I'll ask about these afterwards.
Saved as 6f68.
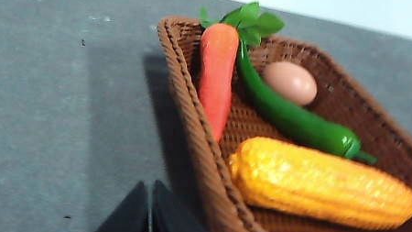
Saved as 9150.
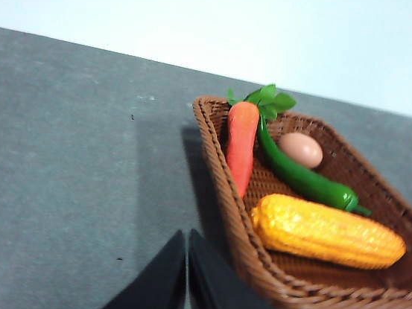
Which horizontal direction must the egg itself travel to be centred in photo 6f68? left
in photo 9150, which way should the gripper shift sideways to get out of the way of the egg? left
